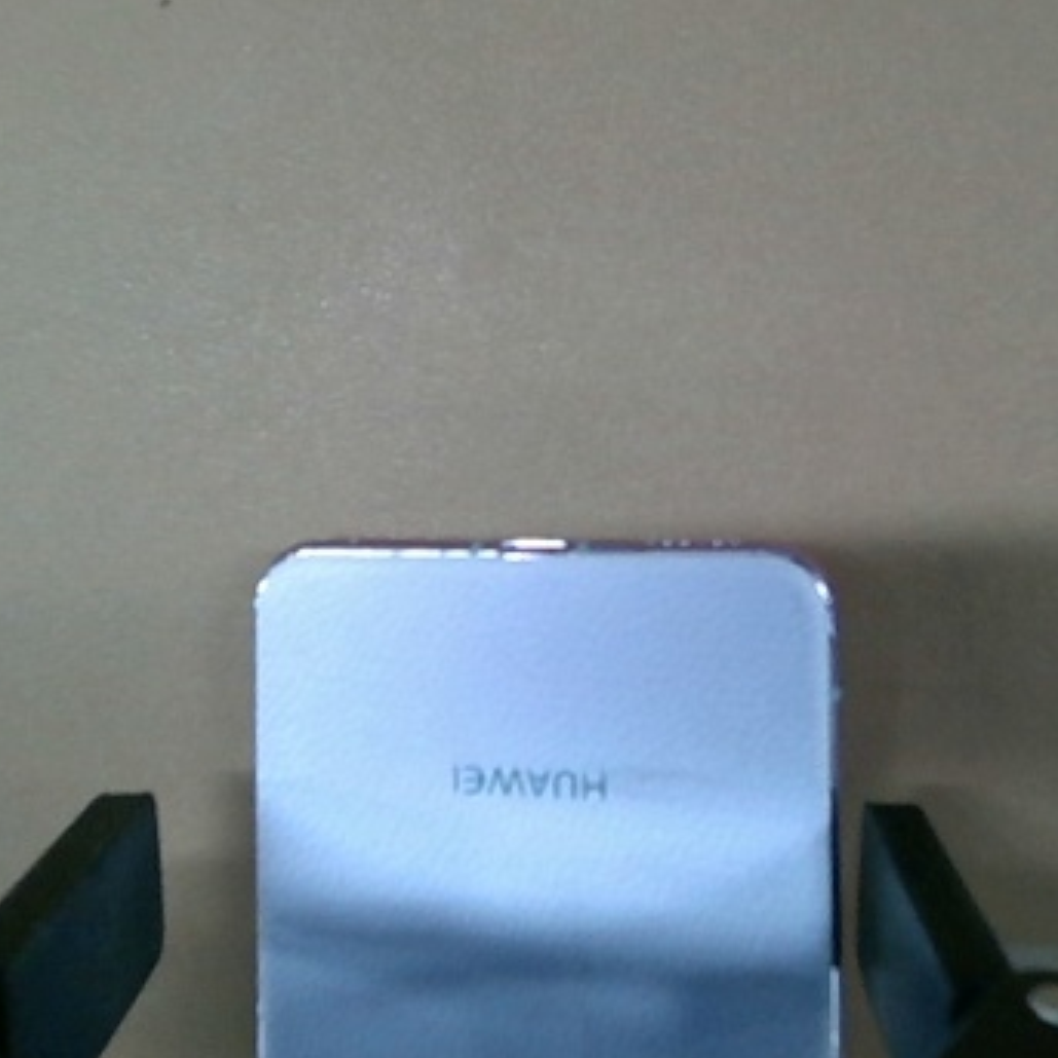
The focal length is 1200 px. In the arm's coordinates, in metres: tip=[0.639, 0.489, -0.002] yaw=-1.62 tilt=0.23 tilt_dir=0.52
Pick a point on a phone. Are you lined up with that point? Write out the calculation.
Phone: pixel (550, 840)
Where the gripper would land: (521, 831)
Error right in the image ≈ 0.007 m
Error up in the image ≈ 0.003 m
Image right, in the arm's axes = (cos(yaw), sin(yaw)) = (cos(-1.62), sin(-1.62)) = (-0.049, -0.999)
Image up, in the arm's axes = (-sin(yaw), cos(yaw)) = (0.999, -0.049)
Move = error right × image right + error up × image up = 0.007 × (-0.049, -0.999) + 0.003 × (0.999, -0.049) = (0.003, -0.007) m
New position = tip + move = (0.639, 0.489) + (0.003, -0.007) = (0.642, 0.482) m
Distance to move = √(0.003² + (-0.007)²) = 0.008 m
Lined up (within 0.02 m)? 0.008 < 0.02, so yes
